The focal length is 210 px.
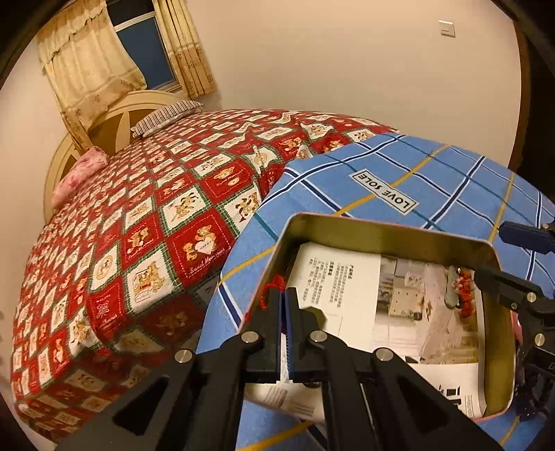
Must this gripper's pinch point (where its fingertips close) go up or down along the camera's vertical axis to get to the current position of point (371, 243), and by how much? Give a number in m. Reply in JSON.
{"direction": "up", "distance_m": 0.031}

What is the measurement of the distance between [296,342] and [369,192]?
230 mm

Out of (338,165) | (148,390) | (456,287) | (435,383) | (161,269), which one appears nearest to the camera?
(148,390)

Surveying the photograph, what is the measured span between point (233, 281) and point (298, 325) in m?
0.130

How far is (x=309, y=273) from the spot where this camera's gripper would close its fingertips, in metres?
0.064

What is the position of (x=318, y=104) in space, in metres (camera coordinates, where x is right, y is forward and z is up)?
(0.317, 1.456, 1.090)

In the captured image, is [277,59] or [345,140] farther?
[277,59]

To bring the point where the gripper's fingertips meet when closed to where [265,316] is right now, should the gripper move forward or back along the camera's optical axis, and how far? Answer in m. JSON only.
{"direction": "back", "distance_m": 0.034}

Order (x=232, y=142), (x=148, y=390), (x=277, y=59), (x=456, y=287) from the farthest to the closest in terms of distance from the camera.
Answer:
(x=277, y=59) → (x=232, y=142) → (x=456, y=287) → (x=148, y=390)

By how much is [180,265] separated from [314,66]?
169.9cm

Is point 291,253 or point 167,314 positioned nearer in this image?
point 291,253

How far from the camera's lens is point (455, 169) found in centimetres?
25.3

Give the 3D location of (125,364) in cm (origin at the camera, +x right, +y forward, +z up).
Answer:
(-28.5, 26.5, -23.0)

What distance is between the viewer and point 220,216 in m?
0.309

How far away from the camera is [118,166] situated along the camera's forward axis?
92.0 centimetres

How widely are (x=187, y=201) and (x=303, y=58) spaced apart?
164.8cm

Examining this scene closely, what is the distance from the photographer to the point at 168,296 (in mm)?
251

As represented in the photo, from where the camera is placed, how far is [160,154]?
73.0 centimetres

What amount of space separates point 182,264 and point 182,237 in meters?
0.048

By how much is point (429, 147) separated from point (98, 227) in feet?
2.601

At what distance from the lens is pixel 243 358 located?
6.8 cm

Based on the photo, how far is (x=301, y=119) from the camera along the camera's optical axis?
0.530 meters

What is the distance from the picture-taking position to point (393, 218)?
0.728 feet

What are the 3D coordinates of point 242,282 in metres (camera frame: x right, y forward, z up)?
(-0.036, 0.203, -0.042)

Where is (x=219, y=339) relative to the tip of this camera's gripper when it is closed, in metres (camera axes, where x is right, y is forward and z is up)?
(-0.052, 0.035, -0.052)

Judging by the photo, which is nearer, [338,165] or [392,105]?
[338,165]

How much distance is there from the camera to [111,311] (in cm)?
22.4
